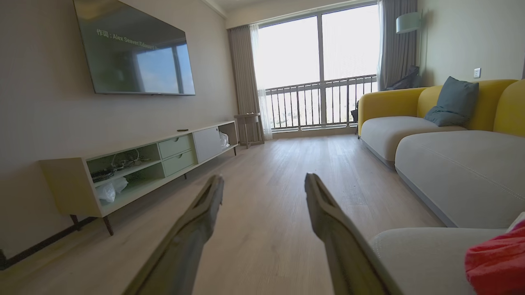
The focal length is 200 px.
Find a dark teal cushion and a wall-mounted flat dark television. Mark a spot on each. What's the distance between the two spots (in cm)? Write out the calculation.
Dark teal cushion: at (453, 100), depth ≈ 139.8 cm
Wall-mounted flat dark television: at (135, 49), depth ≈ 161.7 cm
Offset across the image ≈ 243.9 cm
Depth offset = 161.7 - 139.8 = 21.9 cm
Straight-line distance = sqrt(offset across the image^2 + depth offset^2) = sqrt(243.9^2 + 21.9^2) = 244.9 cm
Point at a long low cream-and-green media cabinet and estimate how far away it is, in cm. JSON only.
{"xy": [164, 159], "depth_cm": 155.5}
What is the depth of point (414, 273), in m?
0.333
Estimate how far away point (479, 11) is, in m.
1.593
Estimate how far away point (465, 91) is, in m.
1.303
